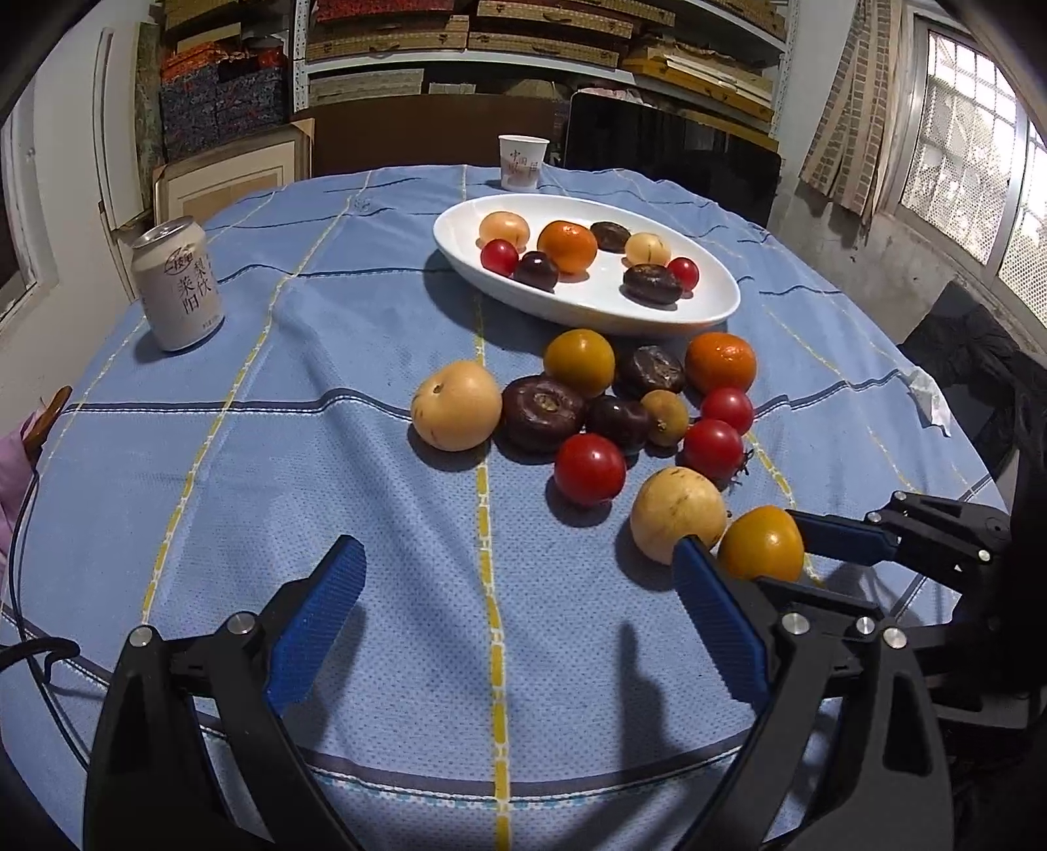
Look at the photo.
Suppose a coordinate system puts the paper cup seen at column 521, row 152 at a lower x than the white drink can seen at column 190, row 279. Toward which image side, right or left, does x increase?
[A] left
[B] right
[A] left
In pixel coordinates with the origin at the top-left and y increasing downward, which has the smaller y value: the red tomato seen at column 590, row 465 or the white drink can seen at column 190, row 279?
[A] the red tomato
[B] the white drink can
[B] the white drink can
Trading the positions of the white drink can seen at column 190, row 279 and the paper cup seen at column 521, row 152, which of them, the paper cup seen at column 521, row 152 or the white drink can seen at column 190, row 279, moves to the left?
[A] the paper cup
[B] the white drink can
[A] the paper cup
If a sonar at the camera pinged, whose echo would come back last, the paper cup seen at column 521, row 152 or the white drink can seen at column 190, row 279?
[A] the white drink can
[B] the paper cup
[B] the paper cup
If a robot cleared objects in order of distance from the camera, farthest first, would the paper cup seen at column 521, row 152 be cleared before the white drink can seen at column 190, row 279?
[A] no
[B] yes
[B] yes
